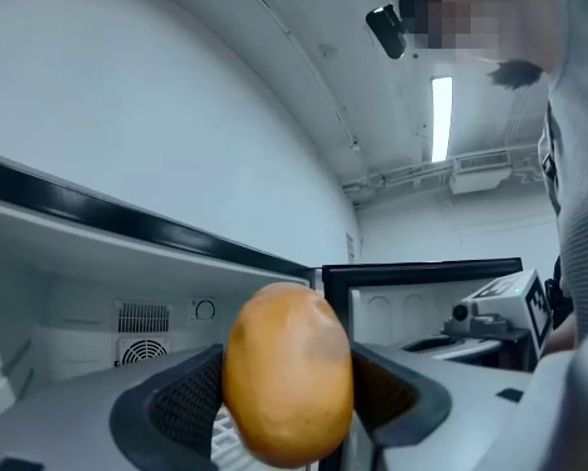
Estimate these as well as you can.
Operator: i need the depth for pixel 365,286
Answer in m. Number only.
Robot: 0.28
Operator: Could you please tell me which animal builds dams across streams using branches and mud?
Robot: Beavers build dams across streams using branches and mud.
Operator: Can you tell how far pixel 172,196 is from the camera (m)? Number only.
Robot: 0.75
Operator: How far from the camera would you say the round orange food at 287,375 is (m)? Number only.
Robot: 0.07
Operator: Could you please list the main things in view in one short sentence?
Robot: I can see an orange fruit-like item, a gripper, an open fridge or freezer, a white device with black markings, and part of a person.
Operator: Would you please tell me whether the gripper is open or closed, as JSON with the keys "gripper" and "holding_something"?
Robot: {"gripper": "closed", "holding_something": true}
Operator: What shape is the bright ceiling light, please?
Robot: A long, thin rectangle
